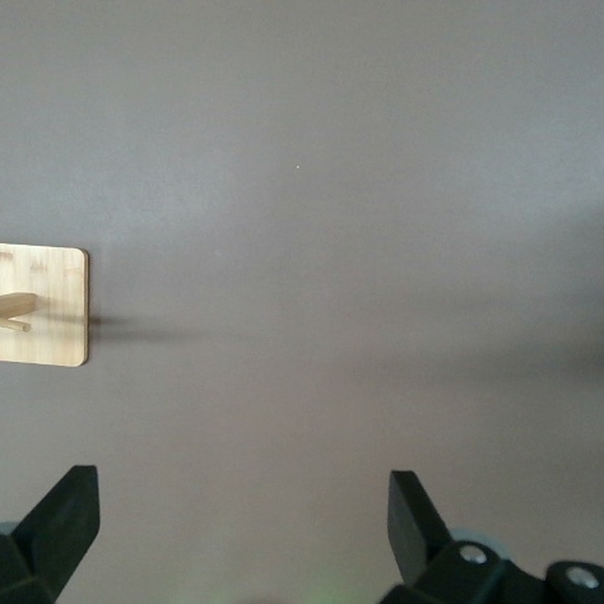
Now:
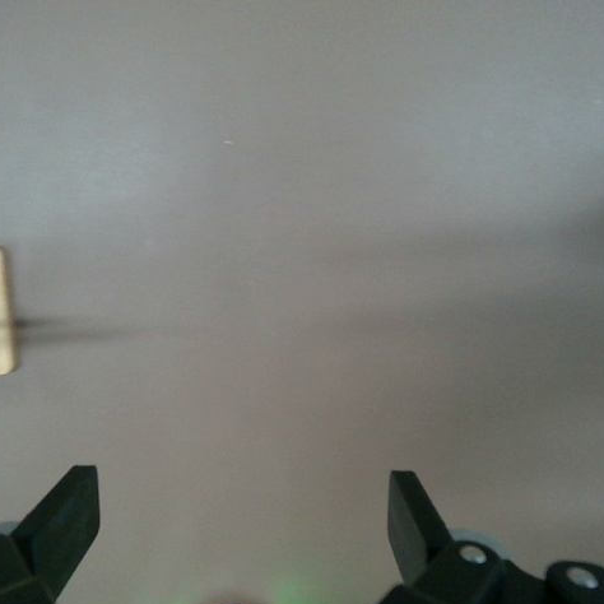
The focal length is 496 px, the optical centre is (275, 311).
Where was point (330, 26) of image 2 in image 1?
[397, 67]
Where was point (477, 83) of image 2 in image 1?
[531, 123]
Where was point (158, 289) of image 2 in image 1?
[223, 297]
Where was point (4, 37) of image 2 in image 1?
[108, 68]
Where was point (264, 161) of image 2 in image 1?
[329, 185]
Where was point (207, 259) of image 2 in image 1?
[270, 272]
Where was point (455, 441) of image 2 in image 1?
[497, 463]
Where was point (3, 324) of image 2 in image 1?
[80, 320]
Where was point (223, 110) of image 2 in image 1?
[295, 138]
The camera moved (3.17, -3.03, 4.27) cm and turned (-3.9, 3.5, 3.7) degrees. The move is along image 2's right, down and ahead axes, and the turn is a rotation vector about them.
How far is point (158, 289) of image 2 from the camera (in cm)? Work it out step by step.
Match in image 1: (223, 297)
Lens distortion: small
Without the rotation = (223, 297) rotated by (3.9, -3.5, -3.7) degrees = (190, 267)
Parallax in x = 190 − 158 = 32 px
Pixels from centre = 190 − 275 = -85 px
Depth = (focal length × move right − pixels from centre × move ahead) ÷ parallax = (496 × 3.17 − (-85) × 4.27) ÷ 32 = (1572.32 − (-362.95)) ÷ 32 = 1935.27 ÷ 32 = 60.5 cm
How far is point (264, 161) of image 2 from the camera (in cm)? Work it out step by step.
Match in image 1: (329, 185)
Lens distortion: small
Without the rotation = (329, 185) rotated by (3.9, -3.5, -3.7) degrees = (290, 147)
Parallax in x = 290 − 264 = 26 px
Pixels from centre = 290 − 275 = 15 px
Depth = (focal length × move right − pixels from centre × move ahead) ÷ parallax = (496 × 3.17 − 15 × 4.27) ÷ 26 = (1572.32 − 64.05) ÷ 26 = 1508.27 ÷ 26 = 58.0 cm
